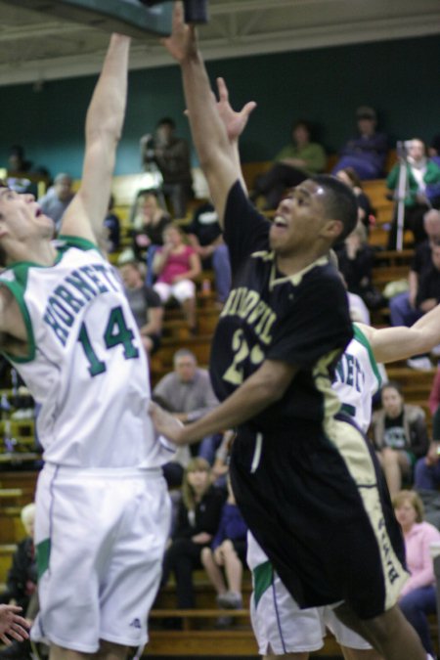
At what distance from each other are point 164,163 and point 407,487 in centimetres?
775

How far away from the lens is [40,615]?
3910 millimetres

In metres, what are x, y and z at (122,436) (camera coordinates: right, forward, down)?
(-0.31, 3.92, 0.34)

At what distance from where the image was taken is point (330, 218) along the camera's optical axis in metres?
4.03

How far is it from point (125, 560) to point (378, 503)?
857 millimetres

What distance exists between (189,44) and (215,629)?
262 inches

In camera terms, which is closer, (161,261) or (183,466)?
(183,466)

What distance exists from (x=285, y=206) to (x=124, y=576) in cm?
130

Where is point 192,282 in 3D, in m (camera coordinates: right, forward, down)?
(-0.32, 13.94, -0.54)

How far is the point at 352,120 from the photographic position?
1755 centimetres

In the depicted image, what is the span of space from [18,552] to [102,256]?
612 cm

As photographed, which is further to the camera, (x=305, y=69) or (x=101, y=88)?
(x=305, y=69)

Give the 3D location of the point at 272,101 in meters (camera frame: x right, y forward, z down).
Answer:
(0.77, 18.14, -3.38)

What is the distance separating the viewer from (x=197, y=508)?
9.98 metres

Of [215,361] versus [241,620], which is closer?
[215,361]

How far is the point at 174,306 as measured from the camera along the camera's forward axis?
14242mm

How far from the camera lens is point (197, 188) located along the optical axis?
1814 cm

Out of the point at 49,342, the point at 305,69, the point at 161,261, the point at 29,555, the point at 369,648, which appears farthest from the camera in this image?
the point at 305,69

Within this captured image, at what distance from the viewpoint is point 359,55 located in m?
17.5

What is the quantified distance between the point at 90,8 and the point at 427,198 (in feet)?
35.4

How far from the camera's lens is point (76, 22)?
2809 millimetres

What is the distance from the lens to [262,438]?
402 cm

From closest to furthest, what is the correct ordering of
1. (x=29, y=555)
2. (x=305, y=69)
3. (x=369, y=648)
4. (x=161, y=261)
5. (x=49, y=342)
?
(x=49, y=342) → (x=369, y=648) → (x=29, y=555) → (x=161, y=261) → (x=305, y=69)
